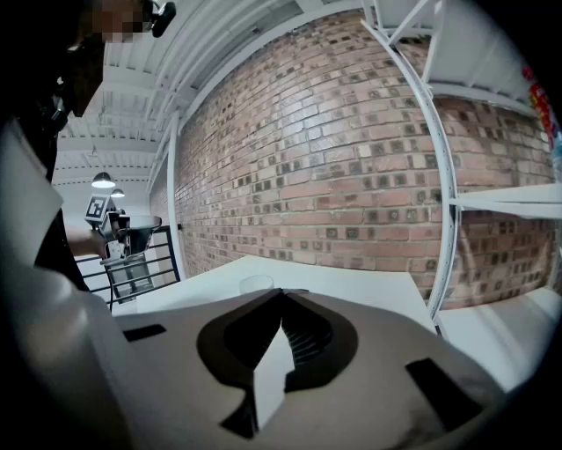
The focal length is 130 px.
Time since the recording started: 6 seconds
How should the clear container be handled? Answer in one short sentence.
Grip it gently by its sides and keep it upright.

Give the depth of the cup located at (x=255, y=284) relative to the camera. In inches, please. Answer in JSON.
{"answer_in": 12.9}

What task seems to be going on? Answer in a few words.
Reaching toward a clear cup

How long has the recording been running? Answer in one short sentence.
The recording has been running for 6 seconds.

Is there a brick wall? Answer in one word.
Yes

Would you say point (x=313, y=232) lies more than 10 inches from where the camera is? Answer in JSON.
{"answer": true}

